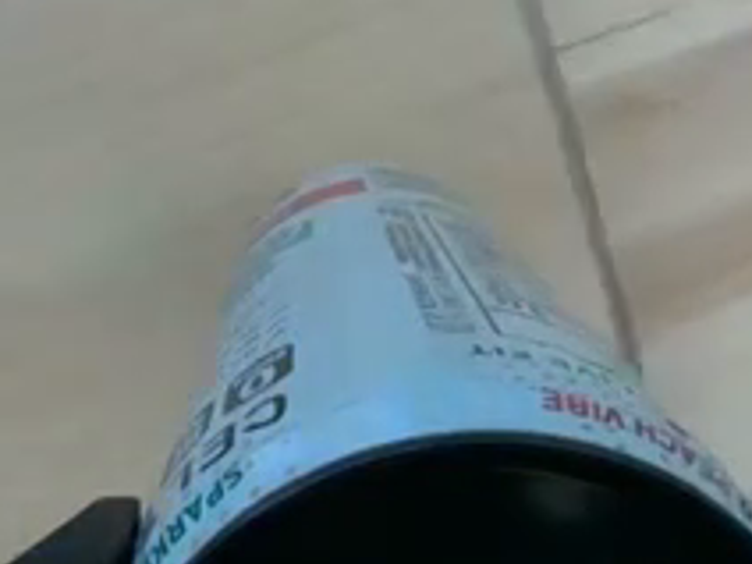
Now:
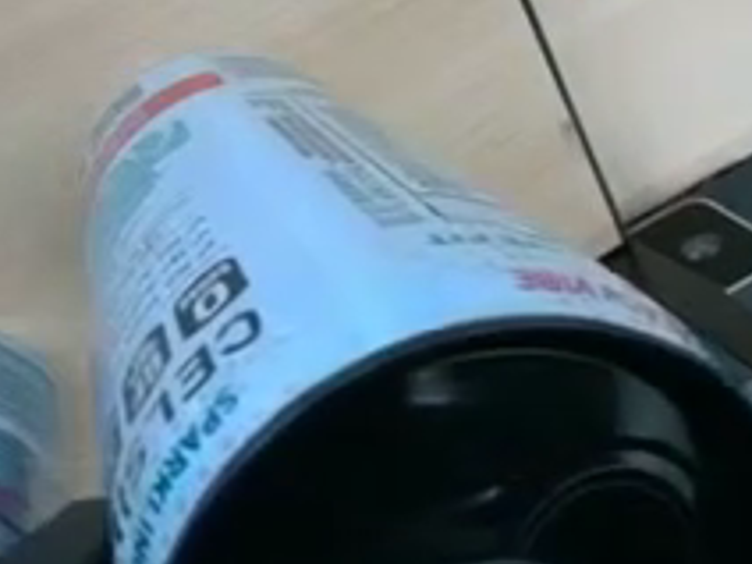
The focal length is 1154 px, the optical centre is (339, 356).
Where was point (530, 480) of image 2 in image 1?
moved
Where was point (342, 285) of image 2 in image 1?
moved
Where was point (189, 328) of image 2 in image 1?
moved
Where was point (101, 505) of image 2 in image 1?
on the gripper
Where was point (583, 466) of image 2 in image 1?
moved
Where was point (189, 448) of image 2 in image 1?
moved
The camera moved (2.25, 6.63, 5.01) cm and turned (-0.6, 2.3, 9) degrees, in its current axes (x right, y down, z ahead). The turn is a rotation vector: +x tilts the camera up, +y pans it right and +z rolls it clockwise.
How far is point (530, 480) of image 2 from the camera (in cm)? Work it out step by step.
In image 1: it moved, so can't triangulate
Depth by eye ≈ 9.1 cm
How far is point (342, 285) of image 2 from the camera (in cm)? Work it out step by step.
In image 1: it moved, so can't triangulate
Depth by eye ≈ 9.2 cm
